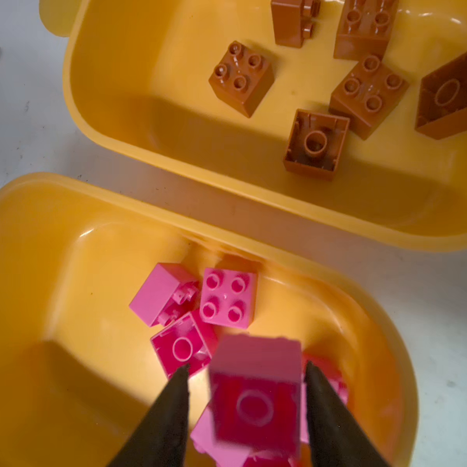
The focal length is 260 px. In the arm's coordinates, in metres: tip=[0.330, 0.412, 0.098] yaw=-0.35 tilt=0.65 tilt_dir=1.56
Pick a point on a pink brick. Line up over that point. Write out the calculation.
Pink brick: pixel (255, 396)
Going straight down, the gripper lands at: (248, 380)
Error right in the picture ≈ 0.005 m
Error up in the picture ≈ -0.001 m
Picture right, in the arm's axes = (cos(yaw), sin(yaw)) = (cos(-0.35), sin(-0.35)) = (0.939, -0.343)
Picture up, in the arm's axes = (-sin(yaw), cos(yaw)) = (0.343, 0.939)
Move = error right × picture right + error up × picture up = 0.005 × (0.939, -0.343) + (-0.001) × (0.343, 0.939) = (0.004, -0.003) m
Goal = tip + move = (0.330, 0.412) + (0.004, -0.003) = (0.334, 0.409) m
Length of the move = √(0.004² + (-0.003)²) = 0.005 m
Lined up before the move (within 0.02 m)? 0.005 < 0.02, so yes
